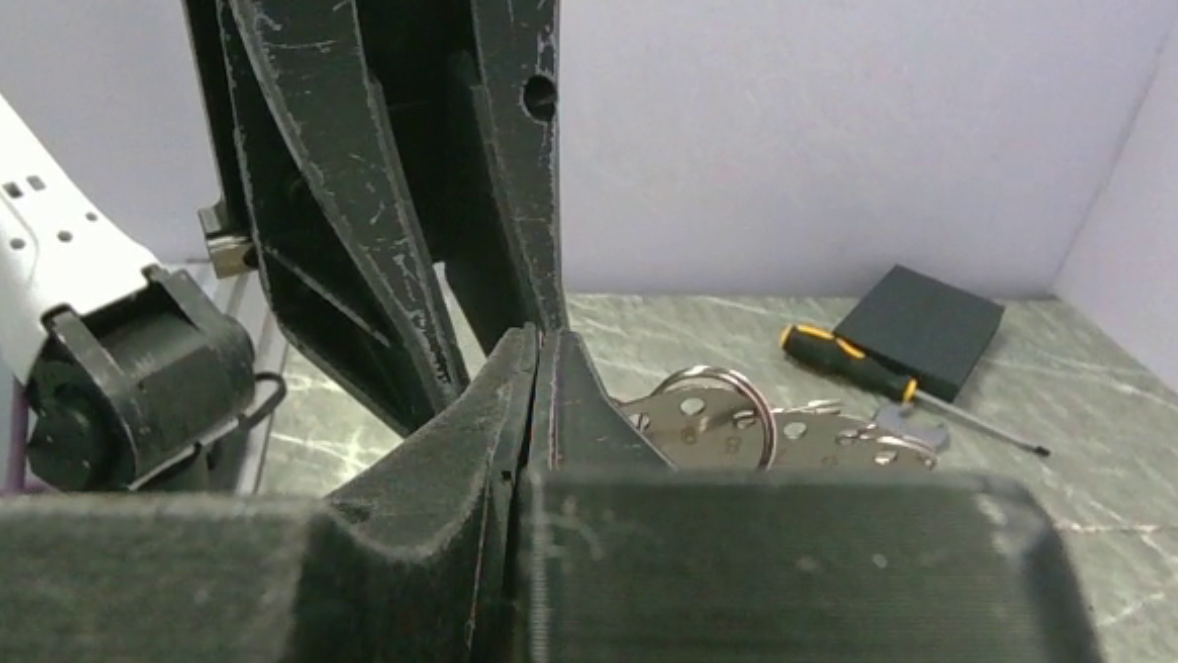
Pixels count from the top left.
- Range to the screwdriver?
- From where the picture was taken, the screwdriver is about 666 mm away.
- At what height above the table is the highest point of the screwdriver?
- The top of the screwdriver is 27 mm above the table.
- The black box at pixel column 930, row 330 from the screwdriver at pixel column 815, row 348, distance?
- Measured in 3D, the distance from the black box at pixel column 930, row 330 to the screwdriver at pixel column 815, row 348 is 111 mm.
